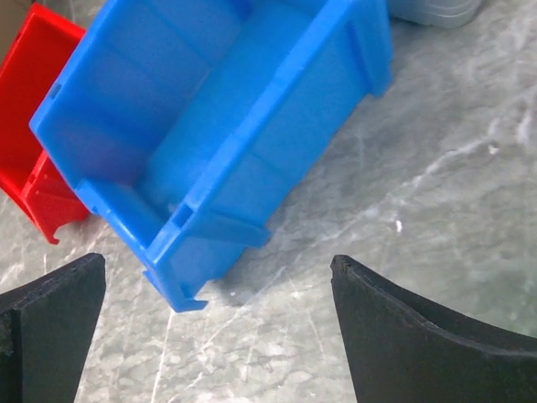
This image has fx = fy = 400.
Q: If x were measured rightward from the left edge, which of the glossy red plastic bin near 2,139 and the image centre would have the higher x, the centre or the object?
A: the centre
Q: Measured horizontally, which side edge of the photo is a shorter distance from the glossy red plastic bin near 2,139: left or right?
A: left
